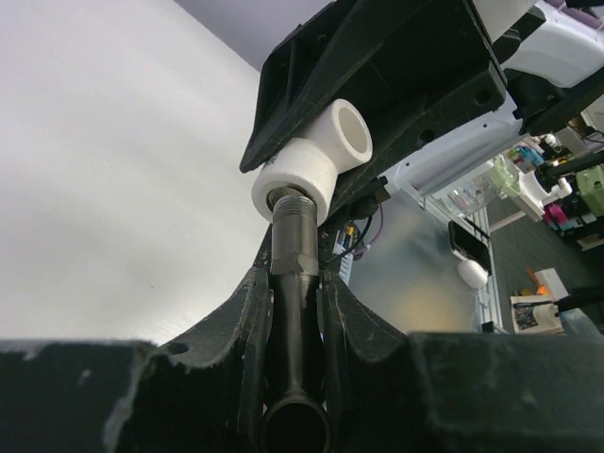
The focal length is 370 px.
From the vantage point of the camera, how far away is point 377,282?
0.665 m

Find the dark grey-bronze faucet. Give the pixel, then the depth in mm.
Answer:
(293,227), 150 mm

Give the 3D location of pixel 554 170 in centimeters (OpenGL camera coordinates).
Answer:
(88.5, 20.5, -128.9)

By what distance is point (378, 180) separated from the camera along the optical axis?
515mm

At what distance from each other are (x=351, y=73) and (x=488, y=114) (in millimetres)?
391

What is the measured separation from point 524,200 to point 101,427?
5.012 ft

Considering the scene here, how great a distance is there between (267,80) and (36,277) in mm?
308

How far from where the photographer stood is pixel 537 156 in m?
1.248

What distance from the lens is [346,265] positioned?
2.078 ft

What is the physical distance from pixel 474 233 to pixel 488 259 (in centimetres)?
9.0

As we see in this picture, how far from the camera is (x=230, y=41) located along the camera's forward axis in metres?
0.751

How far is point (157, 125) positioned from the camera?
52.3 cm

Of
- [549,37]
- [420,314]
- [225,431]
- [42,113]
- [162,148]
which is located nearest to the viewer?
[225,431]

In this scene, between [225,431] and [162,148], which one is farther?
[162,148]

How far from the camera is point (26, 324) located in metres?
0.333

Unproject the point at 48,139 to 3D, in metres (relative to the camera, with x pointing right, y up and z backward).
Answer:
(-0.292, 0.103, -0.420)

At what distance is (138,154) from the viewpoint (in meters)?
0.484

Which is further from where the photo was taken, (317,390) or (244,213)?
(244,213)
